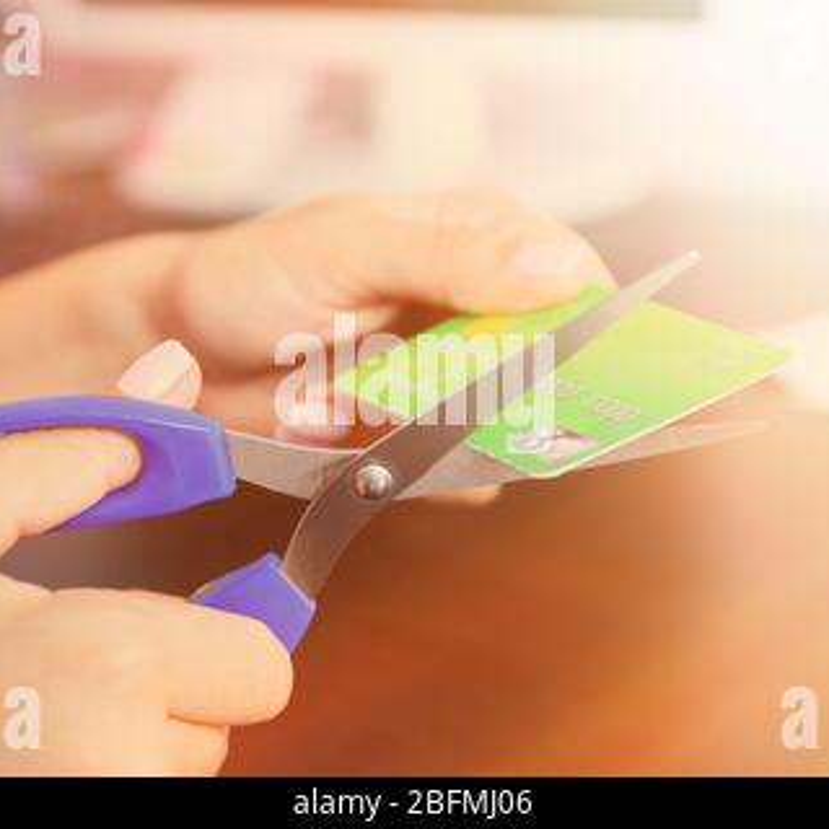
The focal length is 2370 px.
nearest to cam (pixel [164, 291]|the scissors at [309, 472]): The scissors at [309, 472]
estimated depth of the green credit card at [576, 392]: 427 millimeters
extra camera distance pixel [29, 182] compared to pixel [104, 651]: 199 millimeters
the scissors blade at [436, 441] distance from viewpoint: 414 millimeters
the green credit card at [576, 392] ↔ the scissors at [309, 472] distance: 50 millimeters
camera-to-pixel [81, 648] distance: 388 millimeters
